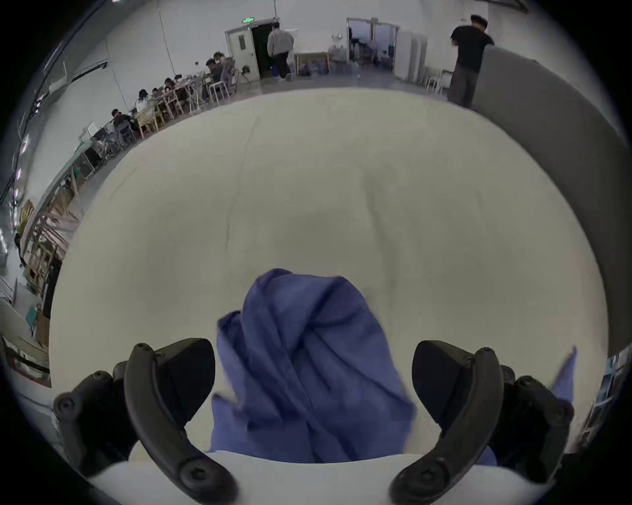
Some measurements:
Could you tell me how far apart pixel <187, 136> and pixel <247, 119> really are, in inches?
8.3 inches

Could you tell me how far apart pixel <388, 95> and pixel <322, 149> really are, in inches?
21.8 inches

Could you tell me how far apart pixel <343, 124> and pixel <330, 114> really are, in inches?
3.1 inches

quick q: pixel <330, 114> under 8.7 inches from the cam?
nope

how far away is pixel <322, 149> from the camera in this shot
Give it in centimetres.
29.1 centimetres

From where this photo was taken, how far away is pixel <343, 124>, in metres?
0.343 metres

